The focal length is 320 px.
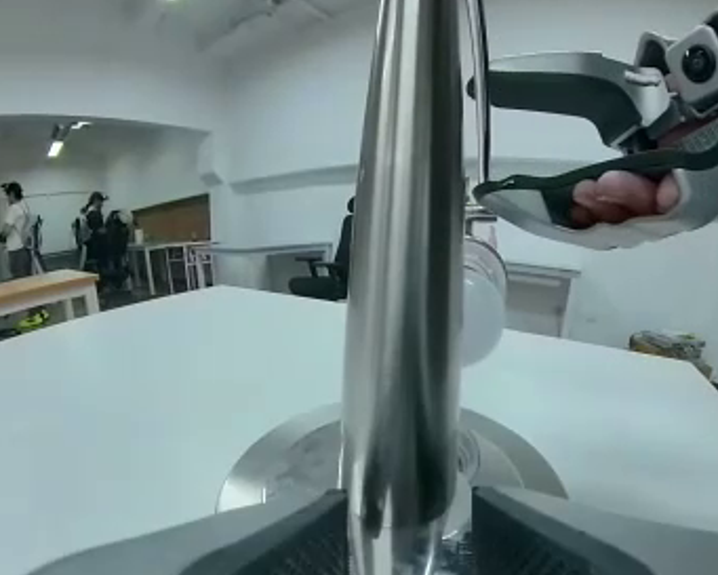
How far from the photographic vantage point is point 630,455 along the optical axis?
15.4 cm

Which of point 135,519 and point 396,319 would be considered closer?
point 396,319

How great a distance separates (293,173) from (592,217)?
346.0cm

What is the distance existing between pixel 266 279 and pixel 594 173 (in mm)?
3919

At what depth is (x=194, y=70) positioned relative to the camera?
3.293 m

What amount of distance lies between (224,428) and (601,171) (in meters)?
0.277

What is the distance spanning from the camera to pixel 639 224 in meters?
0.094

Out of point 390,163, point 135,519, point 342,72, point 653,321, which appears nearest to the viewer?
point 390,163

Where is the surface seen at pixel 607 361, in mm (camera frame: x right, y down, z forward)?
(291, 80, 298)

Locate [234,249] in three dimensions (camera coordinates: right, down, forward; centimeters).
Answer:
(-104.7, -33.1, 266.2)

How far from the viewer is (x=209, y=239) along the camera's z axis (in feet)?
13.922

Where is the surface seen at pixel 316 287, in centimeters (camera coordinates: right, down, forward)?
(-34.1, -0.4, 258.4)

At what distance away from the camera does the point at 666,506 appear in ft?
0.350

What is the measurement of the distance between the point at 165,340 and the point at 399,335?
0.417 metres

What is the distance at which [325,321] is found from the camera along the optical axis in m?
0.468

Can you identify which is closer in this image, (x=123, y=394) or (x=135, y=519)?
(x=135, y=519)

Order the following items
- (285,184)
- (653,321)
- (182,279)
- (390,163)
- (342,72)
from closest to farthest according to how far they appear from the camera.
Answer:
1. (390,163)
2. (653,321)
3. (342,72)
4. (285,184)
5. (182,279)

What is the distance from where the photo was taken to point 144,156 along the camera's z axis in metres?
4.918

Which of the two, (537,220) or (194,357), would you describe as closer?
(537,220)

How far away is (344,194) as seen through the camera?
9.985 feet

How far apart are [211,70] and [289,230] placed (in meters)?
2.278

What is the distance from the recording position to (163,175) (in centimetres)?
464.0

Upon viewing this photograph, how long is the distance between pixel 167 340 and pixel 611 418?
0.515 metres
